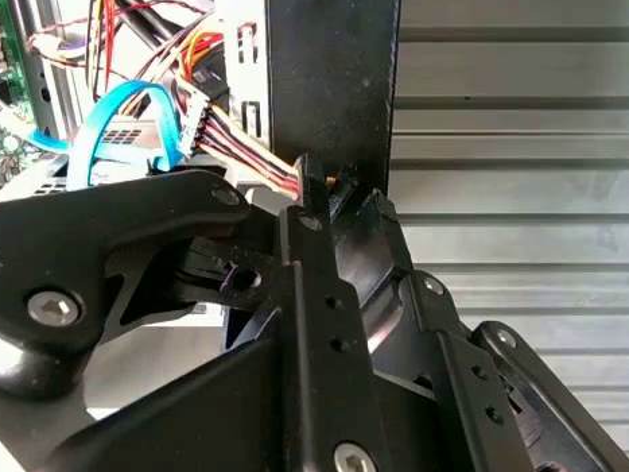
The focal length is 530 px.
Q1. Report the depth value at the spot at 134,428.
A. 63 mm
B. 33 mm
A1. A.

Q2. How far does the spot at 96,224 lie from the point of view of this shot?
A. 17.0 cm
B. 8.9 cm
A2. B.

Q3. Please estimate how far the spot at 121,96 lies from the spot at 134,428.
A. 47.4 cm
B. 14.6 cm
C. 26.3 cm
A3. B.

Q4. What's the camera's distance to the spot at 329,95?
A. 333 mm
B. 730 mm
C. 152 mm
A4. C.

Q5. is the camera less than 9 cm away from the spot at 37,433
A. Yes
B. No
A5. A.

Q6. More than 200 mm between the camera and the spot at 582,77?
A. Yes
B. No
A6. A.

